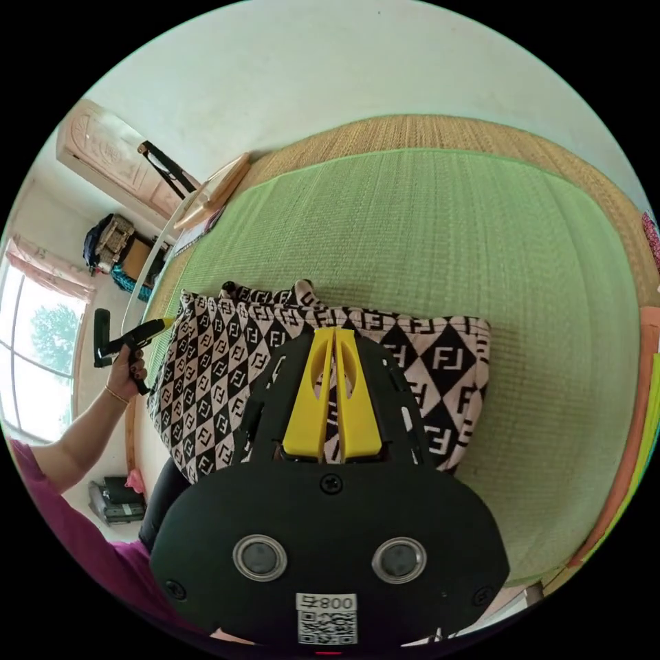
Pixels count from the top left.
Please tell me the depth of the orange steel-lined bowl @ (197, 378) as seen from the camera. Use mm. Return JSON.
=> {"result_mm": null}
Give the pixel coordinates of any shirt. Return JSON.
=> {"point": [227, 364]}
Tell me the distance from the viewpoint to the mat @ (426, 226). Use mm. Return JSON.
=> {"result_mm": 270}
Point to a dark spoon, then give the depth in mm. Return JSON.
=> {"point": null, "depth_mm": null}
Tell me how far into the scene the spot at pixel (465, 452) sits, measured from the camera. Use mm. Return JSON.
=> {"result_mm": 172}
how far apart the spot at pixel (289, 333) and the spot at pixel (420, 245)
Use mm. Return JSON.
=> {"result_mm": 247}
